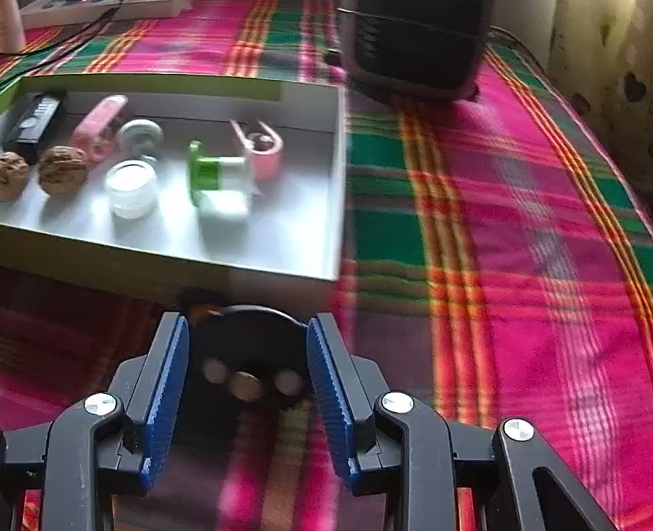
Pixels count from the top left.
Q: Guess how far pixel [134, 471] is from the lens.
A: 2.5 in
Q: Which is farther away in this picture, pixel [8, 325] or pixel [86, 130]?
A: pixel [86, 130]
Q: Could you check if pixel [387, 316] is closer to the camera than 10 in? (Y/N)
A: Y
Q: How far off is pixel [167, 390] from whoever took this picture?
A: 3.4 in
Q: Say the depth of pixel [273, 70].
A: 12.3 in
